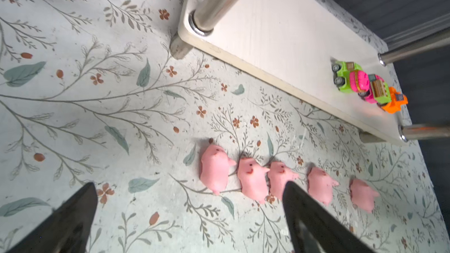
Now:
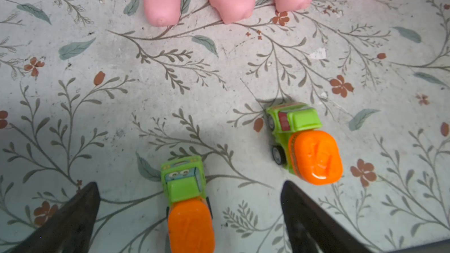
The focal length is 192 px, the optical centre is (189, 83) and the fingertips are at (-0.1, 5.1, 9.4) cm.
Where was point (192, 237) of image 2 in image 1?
out of view
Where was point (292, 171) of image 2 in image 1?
out of view
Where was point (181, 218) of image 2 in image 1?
out of view
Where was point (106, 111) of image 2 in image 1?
[152, 252]
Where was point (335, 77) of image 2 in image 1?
[290, 251]
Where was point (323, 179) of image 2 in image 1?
out of view
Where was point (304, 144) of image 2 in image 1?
out of view
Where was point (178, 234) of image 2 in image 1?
out of view
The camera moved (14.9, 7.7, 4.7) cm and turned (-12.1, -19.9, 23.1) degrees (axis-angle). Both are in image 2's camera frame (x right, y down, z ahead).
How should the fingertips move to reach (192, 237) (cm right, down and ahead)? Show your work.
Same point in image 1: out of view, so can't triangulate
Depth by eye ≈ 10.5 cm
Right of the camera ≈ 0.1 cm
Down from the camera ≈ 7.9 cm
From the fingertips = (right, down, depth) - fingertips = (0.1, 7.9, 10.5) - (-0.1, 5.1, 9.4) = (0.2, 2.8, 1.1) cm
Would closing now pinch that exact spot? no
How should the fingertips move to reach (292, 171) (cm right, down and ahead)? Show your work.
Same point in image 1: out of view, so can't triangulate
Depth by eye ≈ 13.2 cm
Right of the camera ≈ 7.1 cm
Down from the camera ≈ 5.7 cm
From the fingertips = (right, down, depth) - fingertips = (7.1, 5.7, 13.2) - (-0.1, 5.1, 9.4) = (7.2, 0.6, 3.8) cm
Would closing now pinch that exact spot? no
